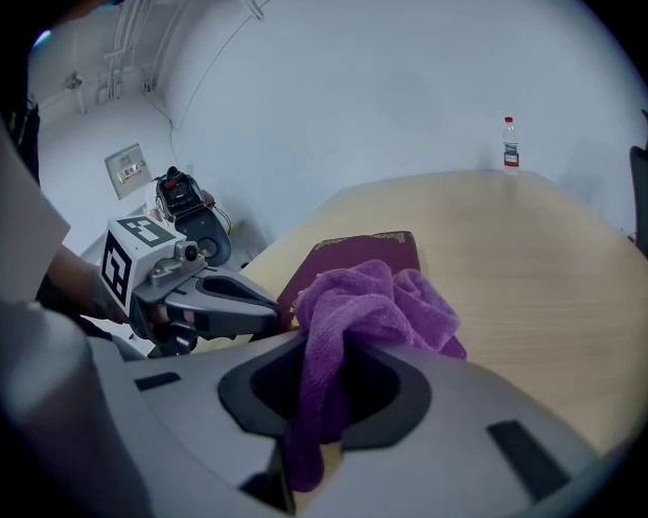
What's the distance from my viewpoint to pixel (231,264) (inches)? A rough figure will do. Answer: 58 in
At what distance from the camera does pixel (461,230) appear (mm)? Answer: 244 mm
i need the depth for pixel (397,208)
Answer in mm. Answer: 413 mm
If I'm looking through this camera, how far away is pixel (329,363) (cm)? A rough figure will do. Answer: 8 cm
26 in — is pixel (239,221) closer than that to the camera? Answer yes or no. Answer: No
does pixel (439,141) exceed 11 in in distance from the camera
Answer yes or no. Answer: Yes
